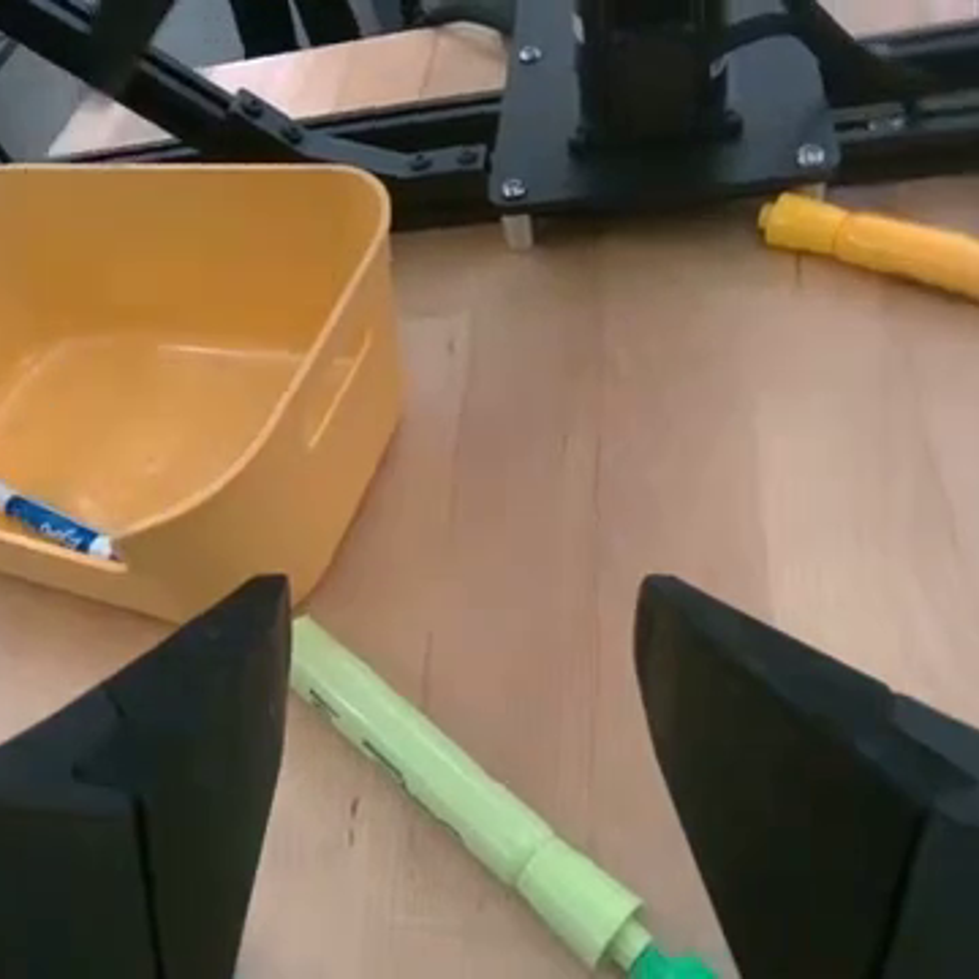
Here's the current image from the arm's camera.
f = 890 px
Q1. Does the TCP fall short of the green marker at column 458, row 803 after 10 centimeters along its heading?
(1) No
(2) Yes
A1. 1

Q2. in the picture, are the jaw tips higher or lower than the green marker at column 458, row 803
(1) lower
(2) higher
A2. 2

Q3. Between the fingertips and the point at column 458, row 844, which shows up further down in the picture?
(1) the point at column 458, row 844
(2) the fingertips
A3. 1

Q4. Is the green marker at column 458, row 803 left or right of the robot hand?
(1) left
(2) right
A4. 2

